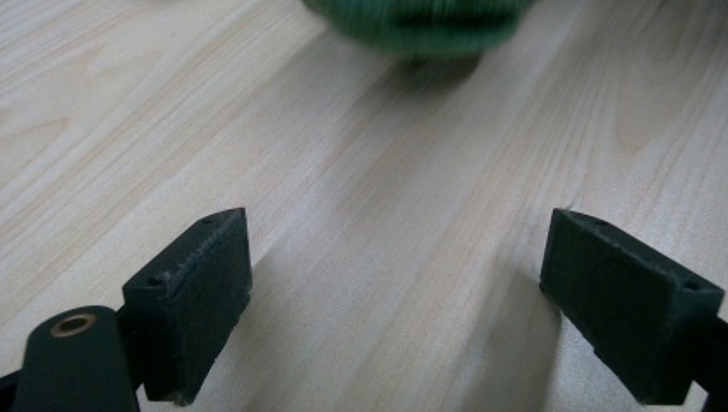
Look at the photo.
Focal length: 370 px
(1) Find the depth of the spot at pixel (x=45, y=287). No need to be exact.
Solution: 0.10 m
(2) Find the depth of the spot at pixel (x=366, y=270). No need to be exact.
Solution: 0.11 m
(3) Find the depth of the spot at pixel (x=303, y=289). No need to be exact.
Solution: 0.10 m
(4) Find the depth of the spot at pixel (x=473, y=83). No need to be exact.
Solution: 0.14 m
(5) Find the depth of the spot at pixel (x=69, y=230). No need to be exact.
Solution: 0.11 m
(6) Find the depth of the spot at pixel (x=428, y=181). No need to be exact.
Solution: 0.12 m
